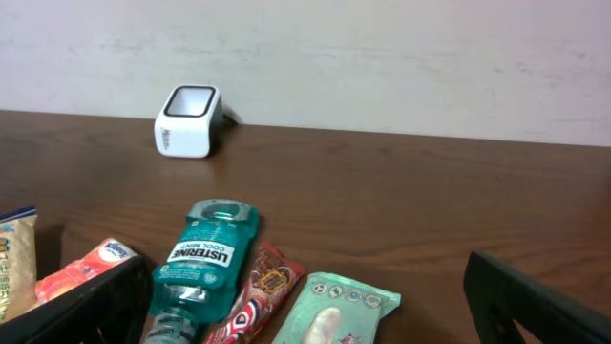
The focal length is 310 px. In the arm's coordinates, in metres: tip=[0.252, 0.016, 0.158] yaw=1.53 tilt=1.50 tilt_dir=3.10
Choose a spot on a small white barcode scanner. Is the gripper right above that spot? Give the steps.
Small white barcode scanner: pixel (189, 118)
Going straight down, the gripper lands: below the image
Error right in the image ≈ -0.177 m
Error up in the image ≈ 0.389 m
Image right, in the arm's axes = (cos(yaw), sin(yaw)) = (cos(1.53), sin(1.53)) = (0.041, 0.999)
Image up, in the arm's axes = (-sin(yaw), cos(yaw)) = (-0.999, 0.041)
Move = error right × image right + error up × image up = -0.177 × (0.041, 0.999) + 0.389 × (-0.999, 0.041) = (-0.396, -0.161) m
Target = tip + move = (0.252, 0.016) + (-0.396, -0.161) = (-0.144, -0.145) m
Distance to move = √((-0.396)² + (-0.161)²) = 0.427 m
Lined up (within 0.02 m)? 0.427 ≥ 0.02, so no
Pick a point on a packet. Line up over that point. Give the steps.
Packet: pixel (340, 307)
Going straight down, the gripper lands: below the image
Error right in the image ≈ 0.028 m
Error up in the image ≈ 0.090 m
Image right, in the arm's axes = (cos(yaw), sin(yaw)) = (cos(1.53), sin(1.53)) = (0.041, 0.999)
Image up, in the arm's axes = (-sin(yaw), cos(yaw)) = (-0.999, 0.041)
Move = error right × image right + error up × image up = 0.028 × (0.041, 0.999) + 0.090 × (-0.999, 0.041) = (-0.089, 0.032) m
Target = tip + move = (0.252, 0.016) + (-0.089, 0.032) = (0.163, 0.048) m
Distance to move = √((-0.089)² + 0.032²) = 0.095 m
Lined up before moving (within 0.02 m)? 0.095 ≥ 0.02, so no
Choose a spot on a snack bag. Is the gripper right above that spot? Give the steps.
Snack bag: pixel (111, 253)
Going straight down, the gripper lands: below the image
Error right in the image ≈ -0.175 m
Error up in the image ≈ 0.141 m
Image right, in the arm's axes = (cos(yaw), sin(yaw)) = (cos(1.53), sin(1.53)) = (0.041, 0.999)
Image up, in the arm's axes = (-sin(yaw), cos(yaw)) = (-0.999, 0.041)
Move = error right × image right + error up × image up = -0.175 × (0.041, 0.999) + 0.141 × (-0.999, 0.041) = (-0.148, -0.169) m
Target = tip + move = (0.252, 0.016) + (-0.148, -0.169) = (0.104, -0.153) m
Distance to move = √((-0.148)² + (-0.169)²) = 0.225 m
Lined up (within 0.02 m)? 0.225 ≥ 0.02, so no
